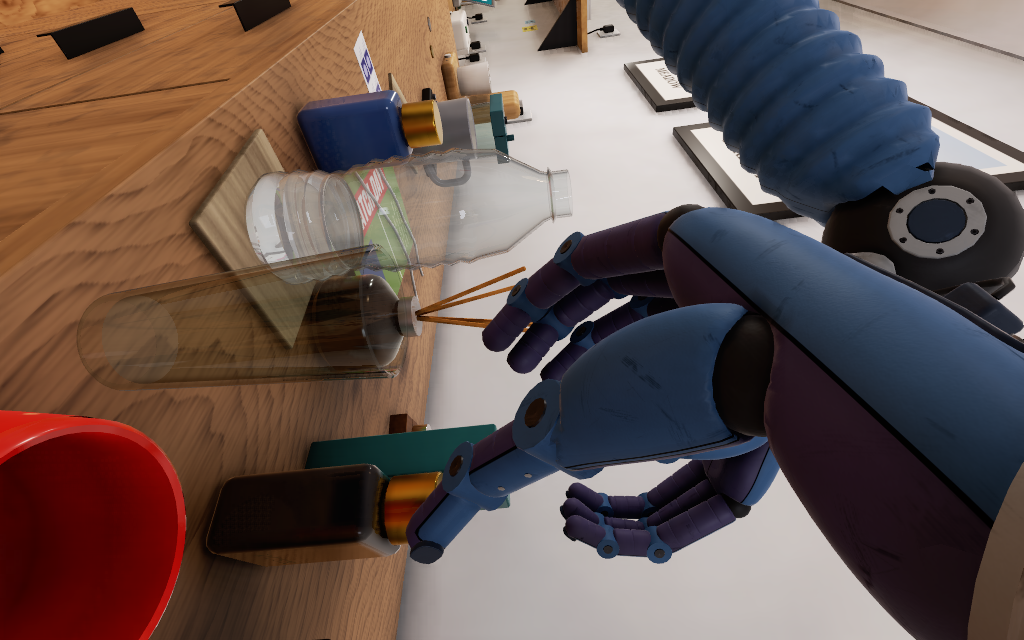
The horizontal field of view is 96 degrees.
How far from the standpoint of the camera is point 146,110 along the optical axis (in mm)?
281

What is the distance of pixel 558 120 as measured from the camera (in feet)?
4.235

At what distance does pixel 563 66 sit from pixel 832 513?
1855 mm

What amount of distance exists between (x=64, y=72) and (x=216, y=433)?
42.8 cm

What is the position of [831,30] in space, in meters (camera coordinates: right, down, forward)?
(0.183, -0.166, 0.267)

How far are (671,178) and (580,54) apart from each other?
104.6cm

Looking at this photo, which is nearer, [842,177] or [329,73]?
[842,177]

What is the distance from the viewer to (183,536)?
0.422 ft

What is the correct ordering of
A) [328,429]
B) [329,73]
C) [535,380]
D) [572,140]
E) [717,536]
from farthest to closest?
[572,140] → [535,380] → [717,536] → [329,73] → [328,429]

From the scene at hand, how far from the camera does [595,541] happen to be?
29.1 cm

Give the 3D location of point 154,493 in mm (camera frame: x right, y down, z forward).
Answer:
(-100, 48, 129)

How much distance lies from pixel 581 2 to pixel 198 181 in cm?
181.2

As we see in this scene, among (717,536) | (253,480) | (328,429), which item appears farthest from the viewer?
(717,536)

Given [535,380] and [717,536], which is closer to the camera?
[717,536]

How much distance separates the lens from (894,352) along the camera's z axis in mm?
63

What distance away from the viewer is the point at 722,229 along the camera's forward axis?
0.344 ft

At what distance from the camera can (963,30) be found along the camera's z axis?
4.515ft

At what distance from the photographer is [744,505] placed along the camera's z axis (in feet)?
0.912

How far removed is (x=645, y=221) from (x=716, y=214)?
0.030 meters

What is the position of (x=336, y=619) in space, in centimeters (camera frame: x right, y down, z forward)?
(-12.0, 20.5, 31.8)

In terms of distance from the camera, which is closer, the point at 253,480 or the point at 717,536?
the point at 253,480

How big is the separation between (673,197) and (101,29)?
876 mm

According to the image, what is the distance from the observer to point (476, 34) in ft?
7.298
